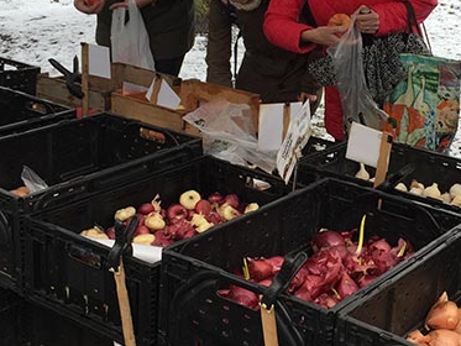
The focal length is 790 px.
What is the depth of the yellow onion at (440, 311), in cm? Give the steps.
Edges: (444, 292), (444, 329)
Physical size ≈ 8.8 cm
Apparent size = 329 - 292 = 37 px
Depth = focal length × physical size / apparent size = 790 × 8.8 / 37 = 187.9 cm
